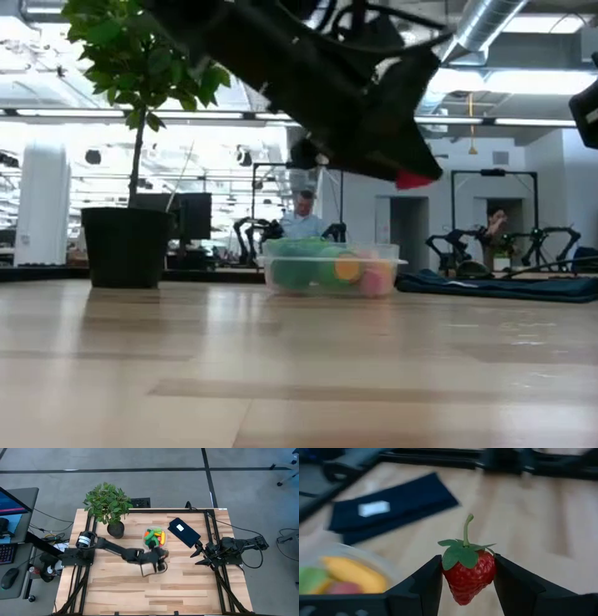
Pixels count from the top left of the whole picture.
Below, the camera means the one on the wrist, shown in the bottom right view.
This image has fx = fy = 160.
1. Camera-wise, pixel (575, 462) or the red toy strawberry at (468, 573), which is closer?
The red toy strawberry at (468, 573).
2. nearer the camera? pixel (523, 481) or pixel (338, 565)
Pixel (338, 565).
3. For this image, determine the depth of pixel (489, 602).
19.3cm.
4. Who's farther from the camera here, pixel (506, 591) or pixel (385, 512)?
Pixel (385, 512).
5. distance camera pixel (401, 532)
29.3cm.
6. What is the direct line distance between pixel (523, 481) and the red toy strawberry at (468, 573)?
33.7cm.
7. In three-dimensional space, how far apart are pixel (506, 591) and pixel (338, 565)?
20.7cm.
